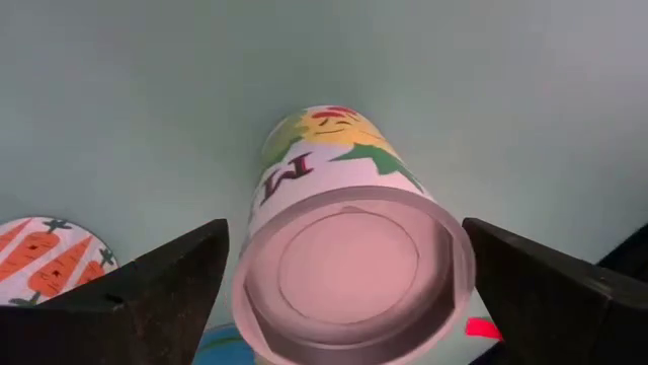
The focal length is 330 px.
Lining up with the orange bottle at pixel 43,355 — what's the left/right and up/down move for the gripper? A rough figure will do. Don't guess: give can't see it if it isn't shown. can't see it
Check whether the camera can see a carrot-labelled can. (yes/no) yes
